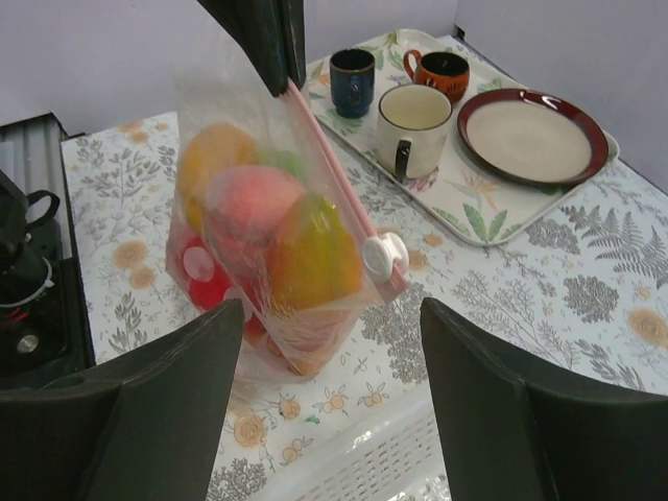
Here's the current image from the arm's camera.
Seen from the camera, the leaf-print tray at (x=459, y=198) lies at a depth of 52.1 cm.
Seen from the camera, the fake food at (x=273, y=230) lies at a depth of 21.7 cm.
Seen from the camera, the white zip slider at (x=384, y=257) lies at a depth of 13.6 cm.
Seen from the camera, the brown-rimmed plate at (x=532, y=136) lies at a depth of 57.8 cm.
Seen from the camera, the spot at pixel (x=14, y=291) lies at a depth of 41.1 cm.
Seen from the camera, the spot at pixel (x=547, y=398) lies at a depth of 6.1 cm.
